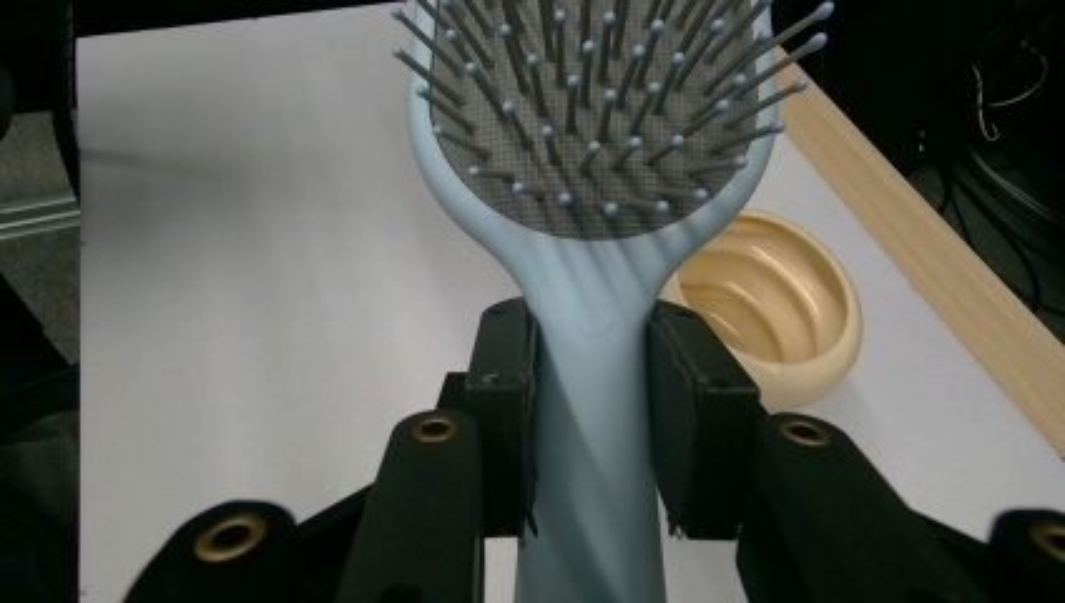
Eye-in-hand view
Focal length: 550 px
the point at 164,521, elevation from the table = 0 mm
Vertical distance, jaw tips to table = 192 mm
